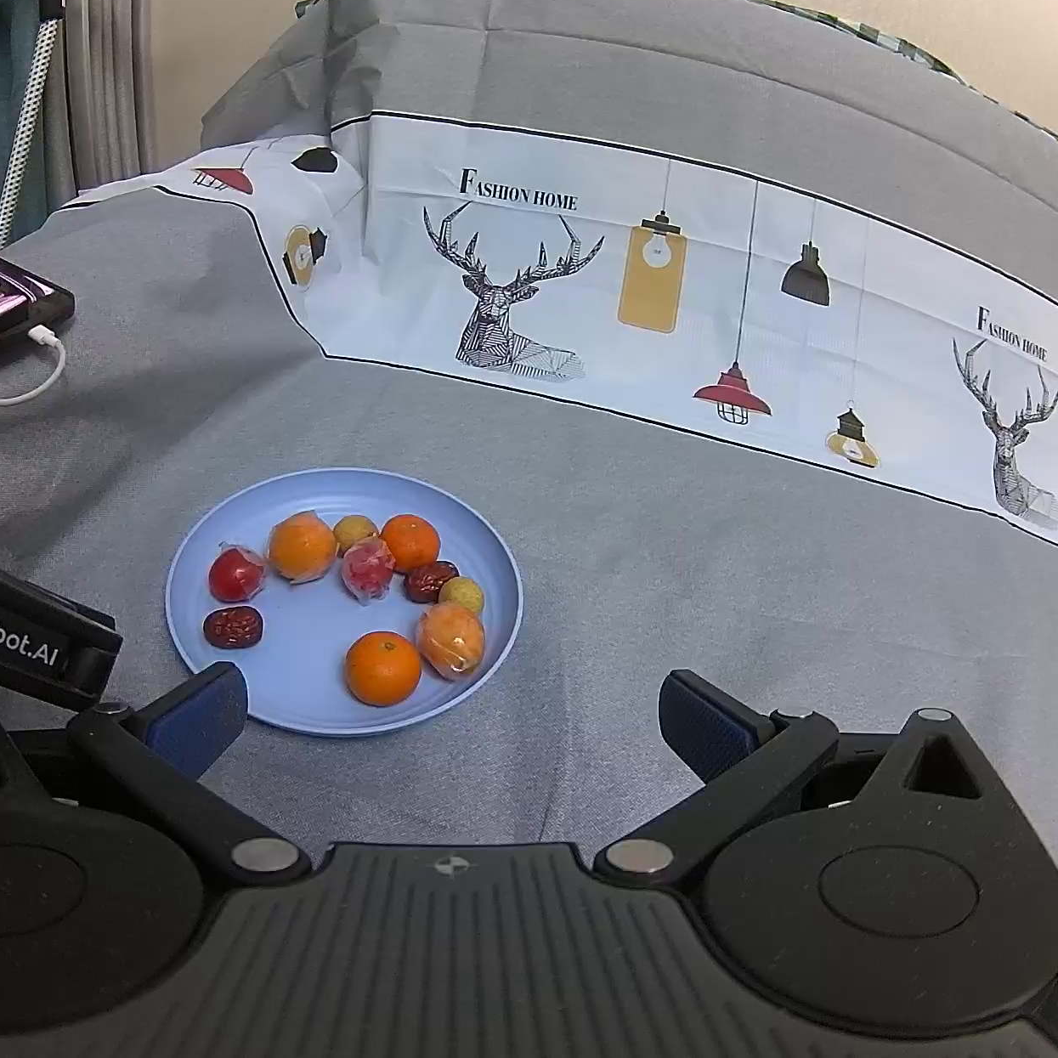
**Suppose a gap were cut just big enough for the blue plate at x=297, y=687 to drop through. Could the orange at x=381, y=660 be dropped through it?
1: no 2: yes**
2

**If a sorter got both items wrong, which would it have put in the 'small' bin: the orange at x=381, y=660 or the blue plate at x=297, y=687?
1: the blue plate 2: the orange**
1

